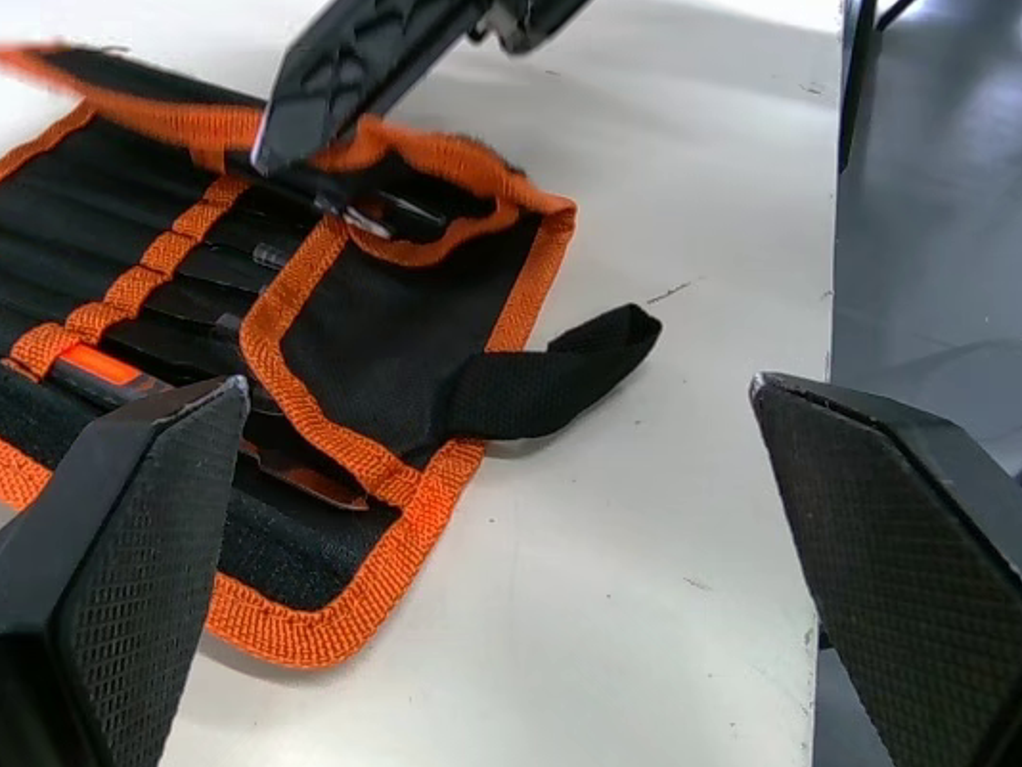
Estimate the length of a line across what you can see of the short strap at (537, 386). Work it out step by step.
Real size: about 5.2 cm
Edges: (448, 417), (653, 347)
Size in the image = sqrt((653 - 448)^2 + (417 - 347)^2) = 217 px
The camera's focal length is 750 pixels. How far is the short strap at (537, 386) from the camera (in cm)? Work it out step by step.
Distance from the camera = focal length * real size / size in the image = 750 * 5.2 / 217 = 18.0 cm
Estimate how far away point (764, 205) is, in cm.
23.0
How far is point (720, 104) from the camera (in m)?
0.269
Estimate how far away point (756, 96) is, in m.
0.273
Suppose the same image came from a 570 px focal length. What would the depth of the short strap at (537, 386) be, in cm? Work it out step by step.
Distance from the camera = focal length * real size / size in the image = 570 * 5.2 / 217 = 13.7 cm
